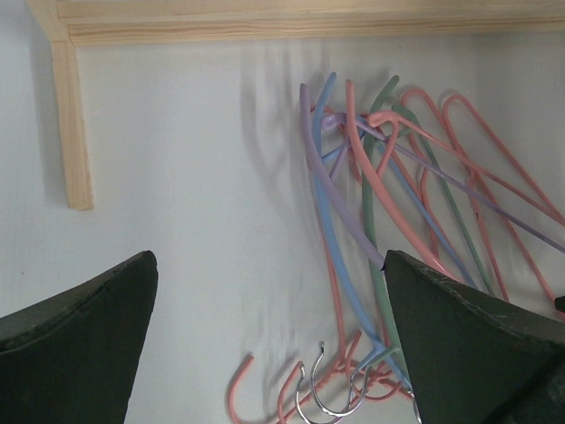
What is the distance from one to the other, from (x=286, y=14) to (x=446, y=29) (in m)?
0.176

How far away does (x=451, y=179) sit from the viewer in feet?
1.250

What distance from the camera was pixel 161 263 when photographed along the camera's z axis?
0.310 metres

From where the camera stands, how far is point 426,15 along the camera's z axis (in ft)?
1.188

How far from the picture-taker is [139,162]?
1.029 ft

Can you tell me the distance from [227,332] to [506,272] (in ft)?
0.911

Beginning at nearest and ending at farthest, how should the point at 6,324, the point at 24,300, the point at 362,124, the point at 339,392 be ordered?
1. the point at 6,324
2. the point at 24,300
3. the point at 339,392
4. the point at 362,124

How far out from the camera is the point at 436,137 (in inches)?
15.06

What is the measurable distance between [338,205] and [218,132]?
12.4 cm

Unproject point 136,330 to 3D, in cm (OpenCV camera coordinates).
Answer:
(-4.7, 3.8, 12.4)

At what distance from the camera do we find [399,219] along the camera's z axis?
361 mm

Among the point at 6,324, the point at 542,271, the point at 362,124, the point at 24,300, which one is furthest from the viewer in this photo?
the point at 542,271

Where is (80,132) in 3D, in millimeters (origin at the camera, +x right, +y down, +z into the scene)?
(-157, -62, 297)

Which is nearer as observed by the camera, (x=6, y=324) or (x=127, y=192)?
(x=6, y=324)

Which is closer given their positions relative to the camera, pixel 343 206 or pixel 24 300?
pixel 24 300

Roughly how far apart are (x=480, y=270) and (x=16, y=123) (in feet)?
1.392

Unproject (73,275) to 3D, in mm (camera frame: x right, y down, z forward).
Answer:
(-160, 49, 294)

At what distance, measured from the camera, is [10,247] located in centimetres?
28.5

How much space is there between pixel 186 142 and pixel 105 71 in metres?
0.087

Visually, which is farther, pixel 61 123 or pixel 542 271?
pixel 542 271

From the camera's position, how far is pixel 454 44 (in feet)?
1.310

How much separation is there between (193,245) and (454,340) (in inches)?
9.91

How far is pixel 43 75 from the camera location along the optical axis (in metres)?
0.302
